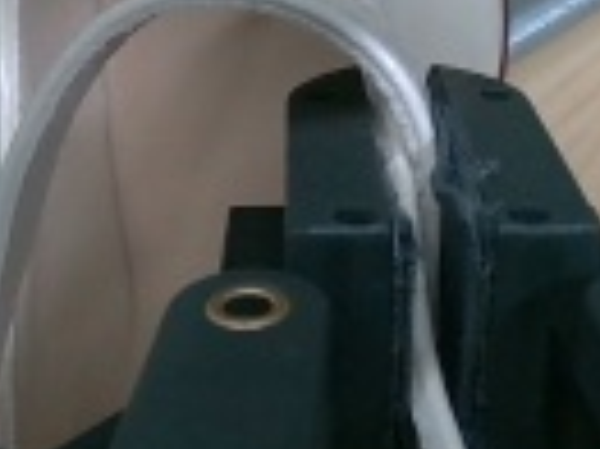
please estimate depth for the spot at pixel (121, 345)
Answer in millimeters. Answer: 176
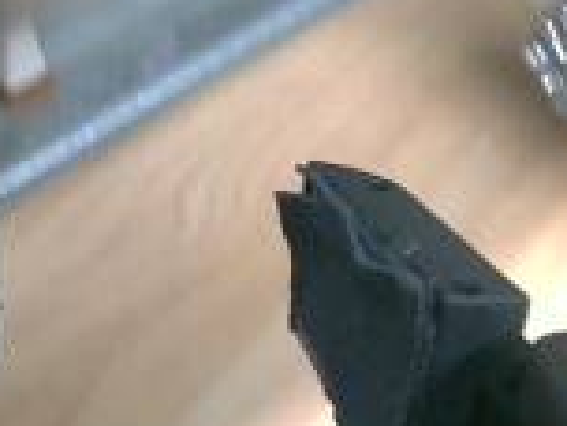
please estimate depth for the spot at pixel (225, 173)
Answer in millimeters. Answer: 226
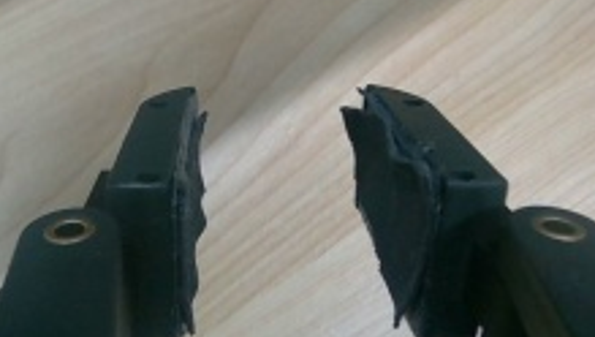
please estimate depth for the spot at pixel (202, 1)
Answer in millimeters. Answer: 200
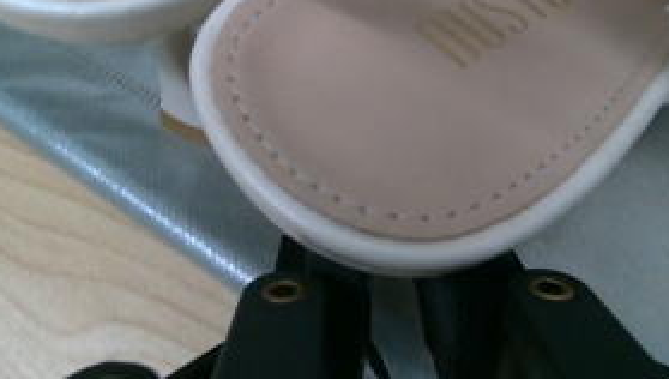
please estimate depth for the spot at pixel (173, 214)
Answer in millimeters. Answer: 131
